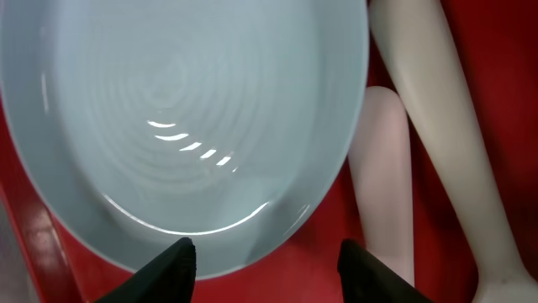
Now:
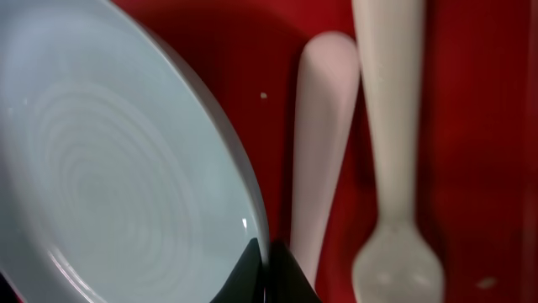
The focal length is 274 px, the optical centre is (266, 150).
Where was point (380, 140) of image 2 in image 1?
[455, 186]
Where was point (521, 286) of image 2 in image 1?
out of view
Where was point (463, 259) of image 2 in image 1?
out of view
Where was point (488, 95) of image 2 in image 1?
out of view
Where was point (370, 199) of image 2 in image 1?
[456, 246]
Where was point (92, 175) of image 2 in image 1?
hidden
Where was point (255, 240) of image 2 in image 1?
on the gripper
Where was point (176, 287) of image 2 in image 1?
out of view
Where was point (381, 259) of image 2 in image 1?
out of view
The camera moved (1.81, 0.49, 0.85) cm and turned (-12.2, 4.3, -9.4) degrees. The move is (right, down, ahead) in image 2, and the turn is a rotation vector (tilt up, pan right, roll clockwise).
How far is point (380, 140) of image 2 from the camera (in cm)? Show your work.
Same point in image 1: (455, 186)
Lens distortion: small
With the camera's turn undone = (455, 186) rotated by (12.2, -4.3, 9.4) degrees = (420, 154)
Disparity in x = 420 − 380 = 40 px
Pixels from centre = 420 − 266 = 154 px
Depth = (focal length × move right − pixels from centre × move ahead) / disparity = (274 × 1.81 − 154 × 0.85) / 40 = (495.94 − 130.9) / 40 = 365.04 / 40 = 9.1 cm
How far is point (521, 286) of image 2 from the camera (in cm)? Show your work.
Same point in image 1: out of view, so can't triangulate
Estimated depth ≈ 9.4 cm
